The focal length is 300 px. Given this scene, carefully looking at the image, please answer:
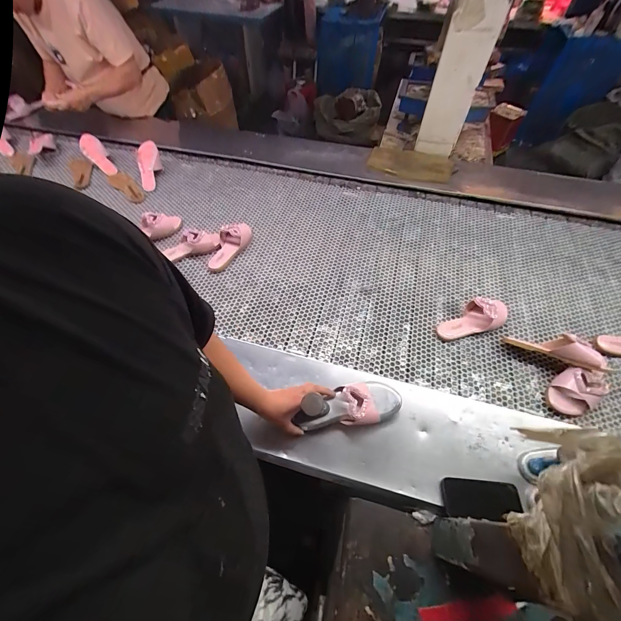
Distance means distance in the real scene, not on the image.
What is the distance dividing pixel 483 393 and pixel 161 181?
141.4 centimetres

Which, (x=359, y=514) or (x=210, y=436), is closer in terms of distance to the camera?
(x=210, y=436)

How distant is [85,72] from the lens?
1278mm

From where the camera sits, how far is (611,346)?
0.799 m

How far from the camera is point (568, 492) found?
0.291 m

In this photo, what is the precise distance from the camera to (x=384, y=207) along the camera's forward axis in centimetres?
119.9

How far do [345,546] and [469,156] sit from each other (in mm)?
1515

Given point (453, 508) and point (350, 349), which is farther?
point (350, 349)

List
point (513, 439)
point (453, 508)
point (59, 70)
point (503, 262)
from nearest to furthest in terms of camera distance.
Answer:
point (453, 508) < point (513, 439) < point (503, 262) < point (59, 70)

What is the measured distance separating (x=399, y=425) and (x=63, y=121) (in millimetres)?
2048

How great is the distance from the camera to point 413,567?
1.873 ft

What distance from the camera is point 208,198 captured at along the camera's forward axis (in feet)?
4.015

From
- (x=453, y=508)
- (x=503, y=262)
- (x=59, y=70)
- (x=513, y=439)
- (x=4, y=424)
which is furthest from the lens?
(x=59, y=70)

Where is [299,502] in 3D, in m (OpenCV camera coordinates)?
(-0.052, 0.915, 1.412)

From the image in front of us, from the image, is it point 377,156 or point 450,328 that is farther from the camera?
point 377,156

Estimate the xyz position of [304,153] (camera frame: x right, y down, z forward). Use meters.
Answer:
(-0.026, -0.721, 1.357)

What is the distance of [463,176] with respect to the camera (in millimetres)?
1227

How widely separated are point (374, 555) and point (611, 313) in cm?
95.3

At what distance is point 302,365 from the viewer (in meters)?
0.766

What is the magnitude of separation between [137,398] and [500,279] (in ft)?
3.511

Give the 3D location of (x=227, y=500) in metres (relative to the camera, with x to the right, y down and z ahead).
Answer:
(-0.080, 0.184, 0.287)

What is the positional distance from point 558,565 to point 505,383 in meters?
0.541

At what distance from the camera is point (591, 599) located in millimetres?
251
